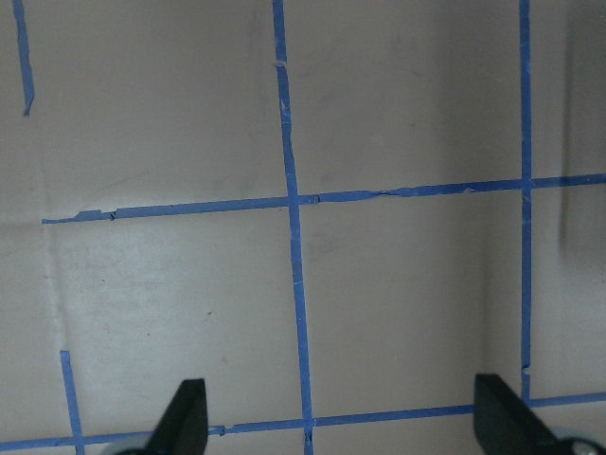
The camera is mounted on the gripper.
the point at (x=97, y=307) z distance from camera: 44.8 cm
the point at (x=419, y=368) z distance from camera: 46.9 cm
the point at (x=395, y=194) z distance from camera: 44.2 cm
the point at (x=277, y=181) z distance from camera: 43.7 cm
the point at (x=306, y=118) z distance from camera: 42.9 cm
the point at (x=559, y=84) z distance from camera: 43.2 cm
